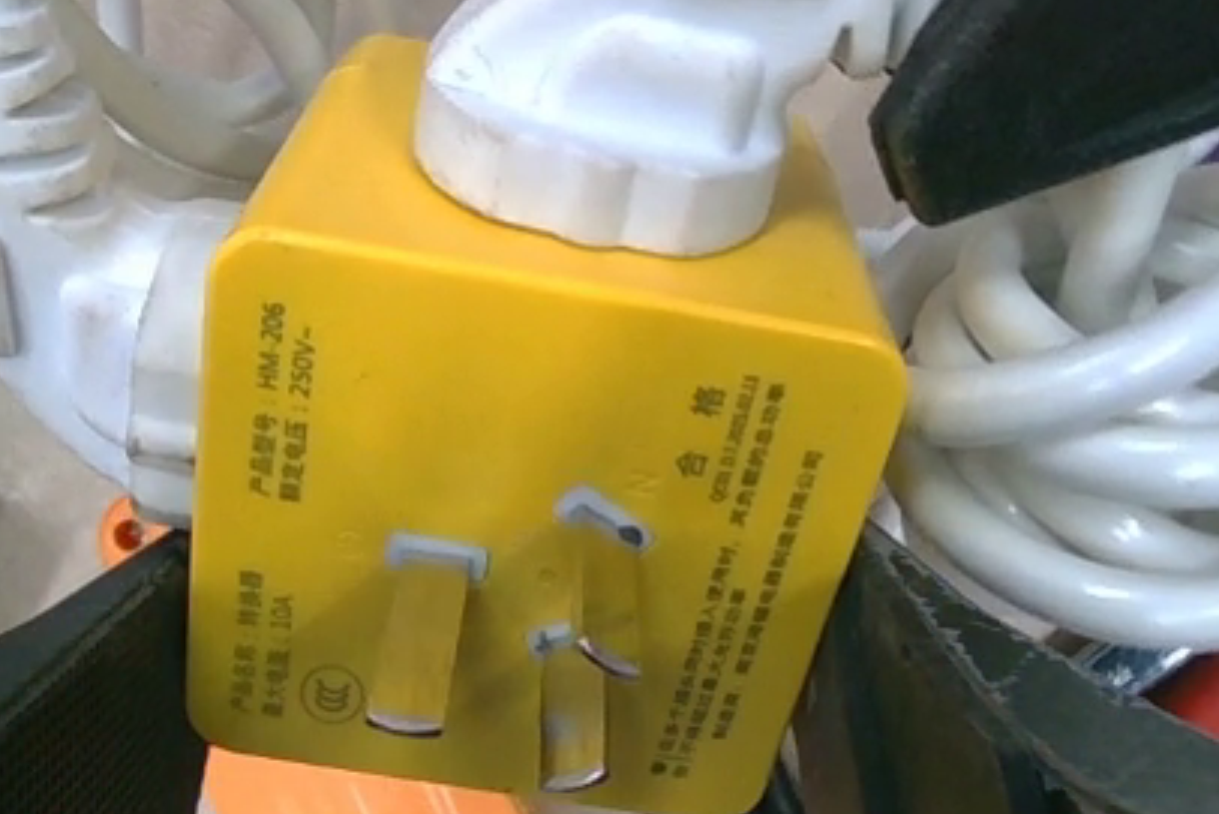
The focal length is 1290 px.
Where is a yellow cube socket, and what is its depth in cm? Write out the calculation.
Position in the image: (544, 440)
Edges: (206, 378), (874, 482)
Size in the image = √((874 - 206)² + (482 - 378)²) = 676 px
Real size ≈ 5.8 cm
Depth = focal length × real size / size in the image = 1290 × 5.8 / 676 = 11.1 cm
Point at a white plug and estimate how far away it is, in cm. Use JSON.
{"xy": [626, 58], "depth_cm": 10.9}
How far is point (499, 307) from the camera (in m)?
0.106
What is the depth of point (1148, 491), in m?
0.117
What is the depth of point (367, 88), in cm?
13.2
